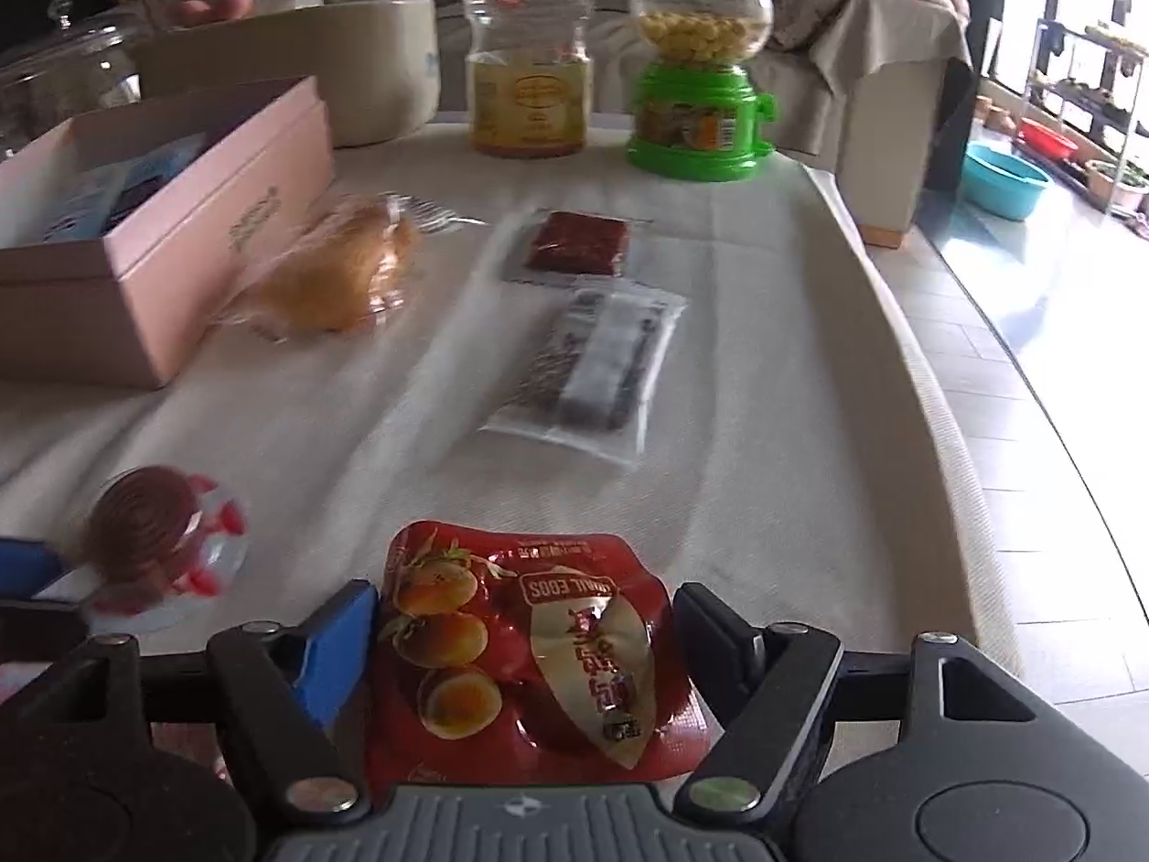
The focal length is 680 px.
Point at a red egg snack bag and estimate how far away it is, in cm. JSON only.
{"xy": [521, 659], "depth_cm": 12.1}
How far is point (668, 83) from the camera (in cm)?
36.5
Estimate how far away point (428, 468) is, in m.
0.206
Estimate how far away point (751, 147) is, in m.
0.383
